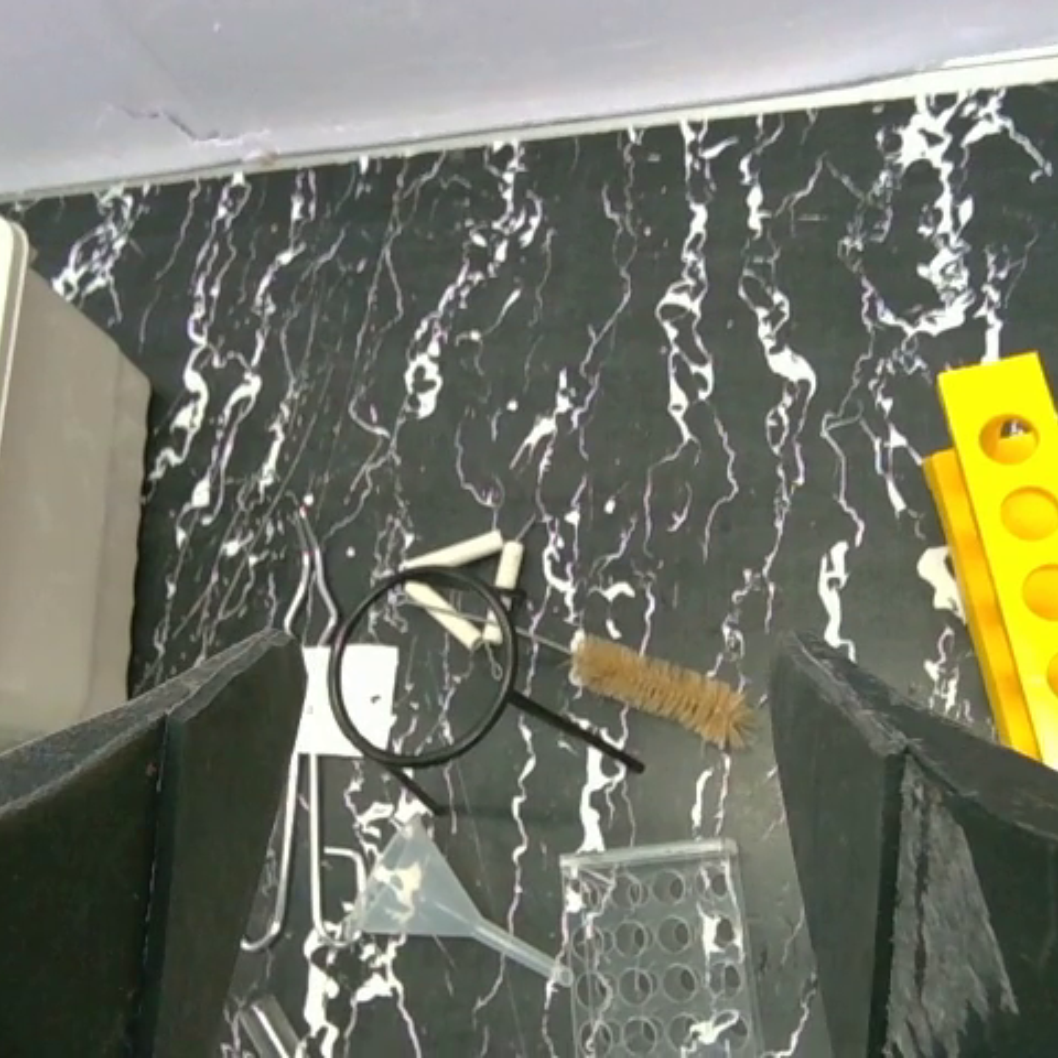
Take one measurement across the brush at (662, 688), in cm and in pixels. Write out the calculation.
Physical size ≈ 12.0 cm
Edges: (538, 634), (748, 726)
Size in the image = √((748 - 538)² + (726 - 634)²) = 229 px
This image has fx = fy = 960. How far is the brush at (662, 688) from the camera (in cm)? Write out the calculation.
Depth = focal length × physical size / size in the image = 960 × 12.0 / 229 = 50.3 cm
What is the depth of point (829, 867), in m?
0.115
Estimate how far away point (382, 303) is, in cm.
61.1
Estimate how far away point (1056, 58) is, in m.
0.532
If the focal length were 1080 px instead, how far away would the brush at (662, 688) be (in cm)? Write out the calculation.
Depth = focal length × physical size / size in the image = 1080 × 12.0 / 229 = 56.6 cm
